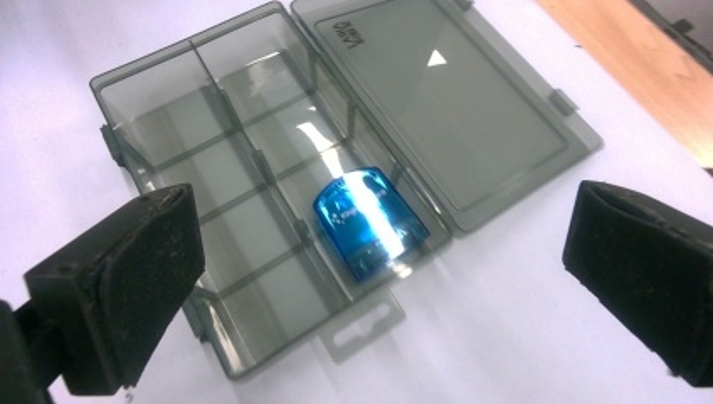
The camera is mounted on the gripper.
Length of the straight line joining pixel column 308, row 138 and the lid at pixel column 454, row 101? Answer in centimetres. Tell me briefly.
Approximately 11.0 cm.
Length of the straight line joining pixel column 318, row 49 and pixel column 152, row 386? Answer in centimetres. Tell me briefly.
Approximately 22.4 cm.
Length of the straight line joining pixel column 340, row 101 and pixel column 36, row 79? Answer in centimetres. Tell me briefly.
Approximately 23.0 cm.
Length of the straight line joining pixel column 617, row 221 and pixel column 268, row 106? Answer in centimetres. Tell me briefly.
Approximately 23.3 cm.
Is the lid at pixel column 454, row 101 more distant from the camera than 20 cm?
Yes
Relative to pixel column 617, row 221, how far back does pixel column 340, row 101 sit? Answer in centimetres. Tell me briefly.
by 17.0 cm
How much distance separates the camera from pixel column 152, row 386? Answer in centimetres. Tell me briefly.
Pixel column 152, row 386 sits about 19.8 cm away.
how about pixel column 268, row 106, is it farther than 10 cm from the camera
Yes
